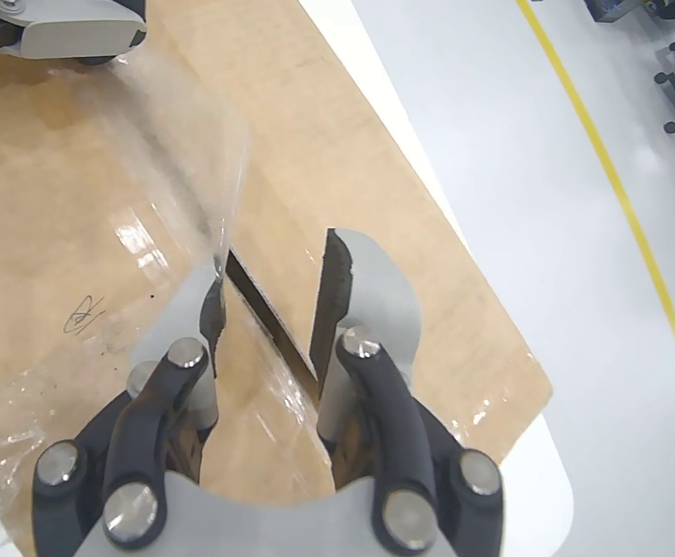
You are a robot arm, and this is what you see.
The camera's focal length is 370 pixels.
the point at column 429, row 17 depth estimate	57.9 inches
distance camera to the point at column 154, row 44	6.4 inches
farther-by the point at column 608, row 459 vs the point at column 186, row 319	56.5 inches
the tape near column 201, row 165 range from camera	6.4 inches
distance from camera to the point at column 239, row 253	6.5 inches
